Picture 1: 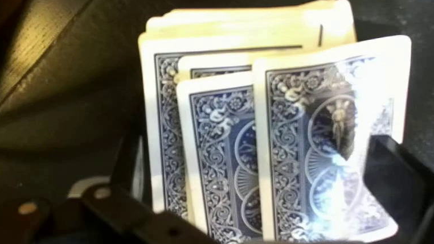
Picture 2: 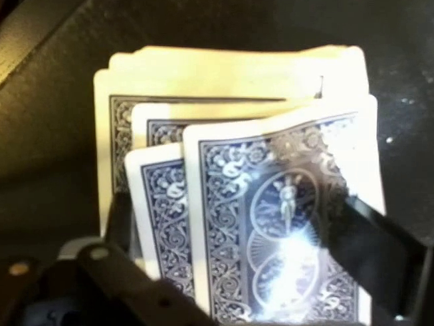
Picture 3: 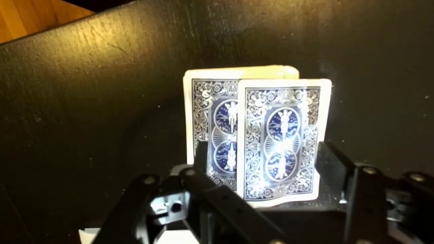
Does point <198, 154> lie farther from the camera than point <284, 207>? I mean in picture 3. No
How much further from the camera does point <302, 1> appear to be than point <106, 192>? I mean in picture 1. About 44 mm.
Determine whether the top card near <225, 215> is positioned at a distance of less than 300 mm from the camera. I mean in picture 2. Yes
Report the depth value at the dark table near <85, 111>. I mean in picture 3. The camera is 183 mm from the dark table near <85, 111>.
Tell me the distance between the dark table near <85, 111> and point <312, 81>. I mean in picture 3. About 161 mm, straight-line.
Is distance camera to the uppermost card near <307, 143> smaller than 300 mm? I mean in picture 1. Yes
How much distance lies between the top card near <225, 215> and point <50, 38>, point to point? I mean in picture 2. About 78 mm.
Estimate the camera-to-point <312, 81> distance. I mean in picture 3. Somewhere near 162 mm.
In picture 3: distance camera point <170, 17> Depth: 162 mm.
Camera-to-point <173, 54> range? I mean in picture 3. Looks like 168 mm.
